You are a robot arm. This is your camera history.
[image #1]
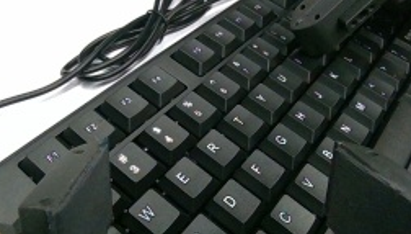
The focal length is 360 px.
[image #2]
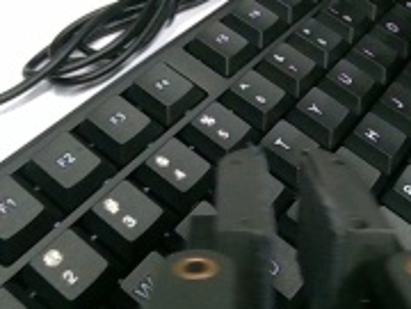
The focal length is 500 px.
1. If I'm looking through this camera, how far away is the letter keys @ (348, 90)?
~0.162 meters
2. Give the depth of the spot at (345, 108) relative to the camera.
~0.156 meters
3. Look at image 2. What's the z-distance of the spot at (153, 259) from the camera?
~0.120 meters
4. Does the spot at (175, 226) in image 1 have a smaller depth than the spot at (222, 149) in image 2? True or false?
true
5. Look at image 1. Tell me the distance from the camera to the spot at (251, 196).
~0.131 meters
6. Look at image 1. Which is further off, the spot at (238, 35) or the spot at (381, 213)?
the spot at (238, 35)
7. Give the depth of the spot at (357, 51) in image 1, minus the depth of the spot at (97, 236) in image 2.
0.076 meters
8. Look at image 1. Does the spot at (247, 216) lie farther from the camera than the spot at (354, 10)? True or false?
false
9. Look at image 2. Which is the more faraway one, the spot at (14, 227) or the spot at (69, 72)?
the spot at (69, 72)
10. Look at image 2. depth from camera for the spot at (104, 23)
~0.186 meters
